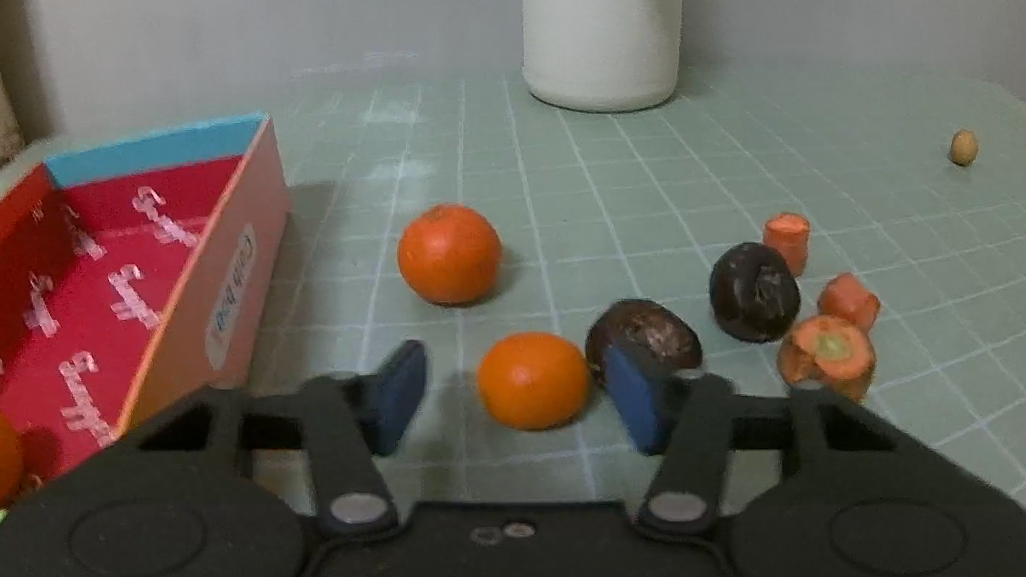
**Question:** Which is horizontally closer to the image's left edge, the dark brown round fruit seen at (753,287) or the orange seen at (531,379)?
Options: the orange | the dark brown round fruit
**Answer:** the orange

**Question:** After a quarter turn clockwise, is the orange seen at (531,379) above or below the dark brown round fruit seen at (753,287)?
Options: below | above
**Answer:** above

